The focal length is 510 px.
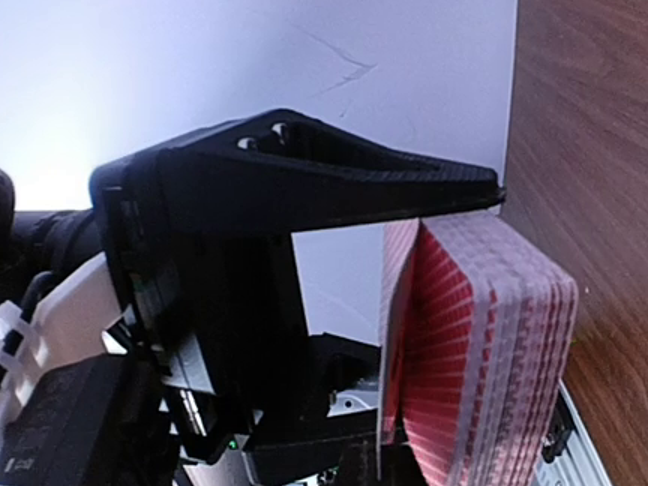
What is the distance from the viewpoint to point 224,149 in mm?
119

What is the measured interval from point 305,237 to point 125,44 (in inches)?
12.43

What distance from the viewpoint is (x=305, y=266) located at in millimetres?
660

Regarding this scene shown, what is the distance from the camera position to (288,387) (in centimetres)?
17.3

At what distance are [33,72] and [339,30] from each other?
1.174 ft

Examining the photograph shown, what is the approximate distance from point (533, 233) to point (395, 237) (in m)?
0.36

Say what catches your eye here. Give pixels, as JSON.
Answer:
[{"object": "top card", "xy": [392, 320]}]

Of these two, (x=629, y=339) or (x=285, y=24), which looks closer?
(x=629, y=339)

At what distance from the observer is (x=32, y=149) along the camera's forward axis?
55.8 centimetres

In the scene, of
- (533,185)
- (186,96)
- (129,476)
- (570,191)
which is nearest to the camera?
(129,476)

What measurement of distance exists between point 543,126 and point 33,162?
0.58m

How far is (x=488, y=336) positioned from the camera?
8.3cm

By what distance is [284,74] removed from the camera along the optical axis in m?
0.52

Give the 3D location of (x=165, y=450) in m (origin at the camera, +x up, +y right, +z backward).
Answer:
(-0.047, -0.036, -0.105)

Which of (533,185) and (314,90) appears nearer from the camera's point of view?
(533,185)

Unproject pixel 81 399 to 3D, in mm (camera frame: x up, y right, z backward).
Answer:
(-31, -47, -89)

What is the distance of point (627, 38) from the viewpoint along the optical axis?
0.26m

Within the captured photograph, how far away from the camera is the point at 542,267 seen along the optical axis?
8.5cm
